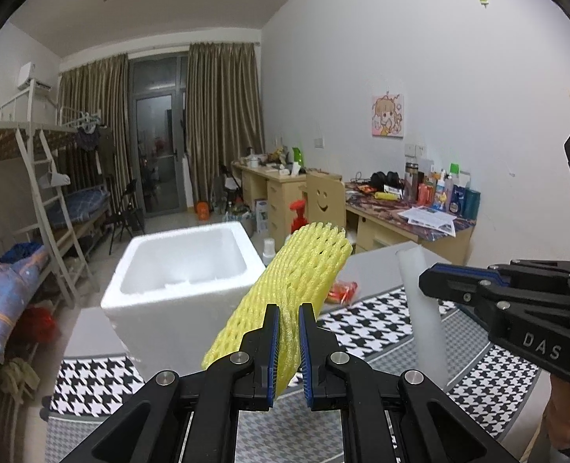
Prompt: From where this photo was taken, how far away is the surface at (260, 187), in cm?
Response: 263.4 centimetres.

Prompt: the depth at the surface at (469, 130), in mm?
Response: 900 millimetres.

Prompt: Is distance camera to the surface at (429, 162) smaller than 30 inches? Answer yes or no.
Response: No.

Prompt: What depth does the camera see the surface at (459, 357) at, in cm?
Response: 27.0 centimetres.

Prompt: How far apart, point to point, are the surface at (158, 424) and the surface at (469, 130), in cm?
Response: 143.4 centimetres.

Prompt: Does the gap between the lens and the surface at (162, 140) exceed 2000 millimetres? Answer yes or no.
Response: Yes.

